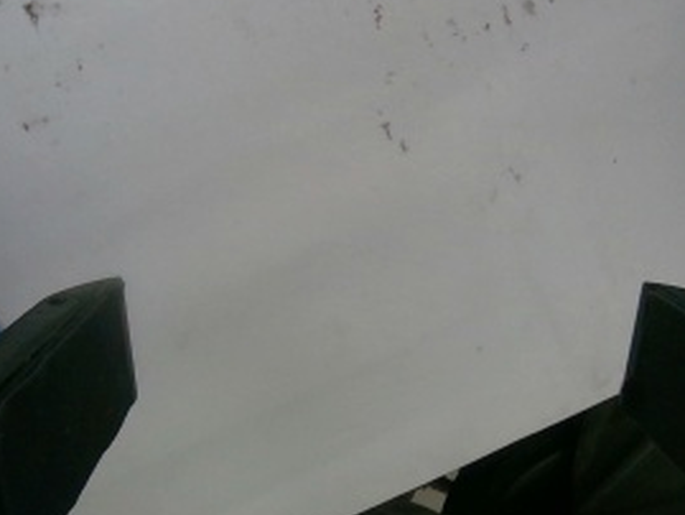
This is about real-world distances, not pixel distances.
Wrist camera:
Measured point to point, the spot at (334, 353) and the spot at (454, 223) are 0.078m apart.
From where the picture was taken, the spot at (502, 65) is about 0.234m away.
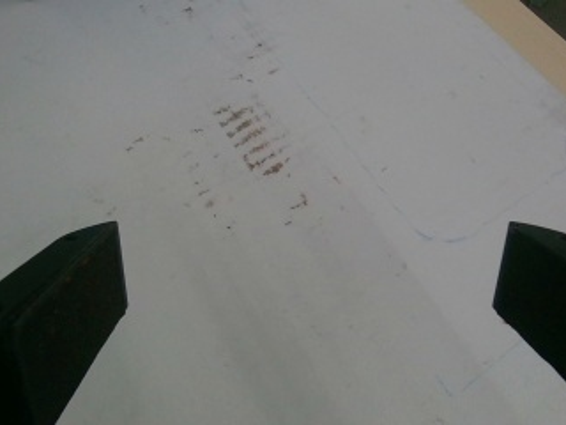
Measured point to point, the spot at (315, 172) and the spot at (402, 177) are 0.067m apart.
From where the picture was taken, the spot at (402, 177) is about 0.297m away.
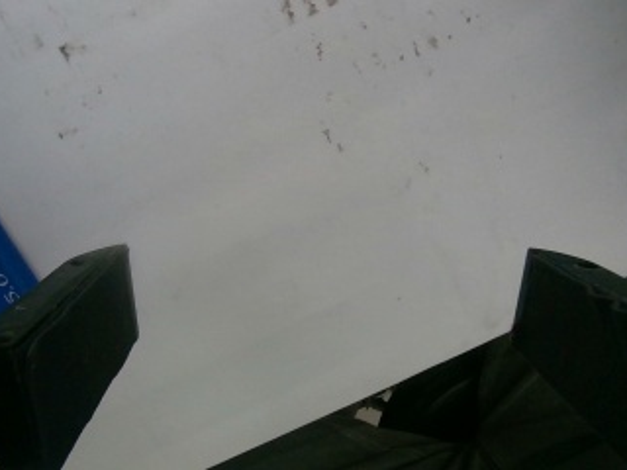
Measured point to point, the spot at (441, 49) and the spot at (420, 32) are 0.016m apart.
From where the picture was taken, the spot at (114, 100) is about 0.218m away.
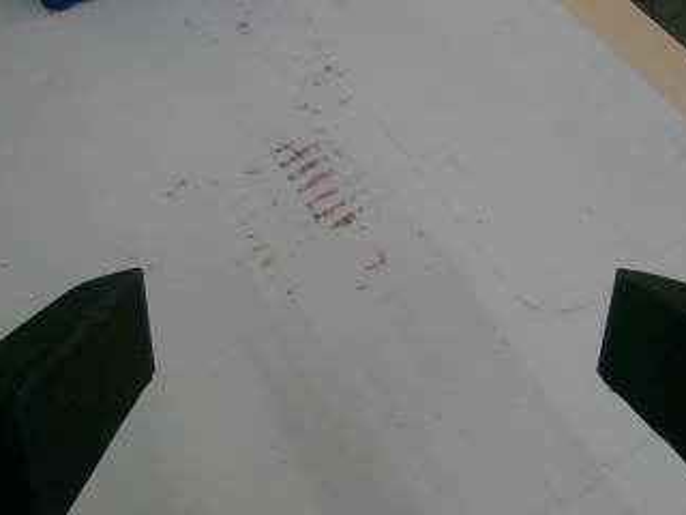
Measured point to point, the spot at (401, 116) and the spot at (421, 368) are 0.172m apart.
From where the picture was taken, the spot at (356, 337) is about 0.258m away.
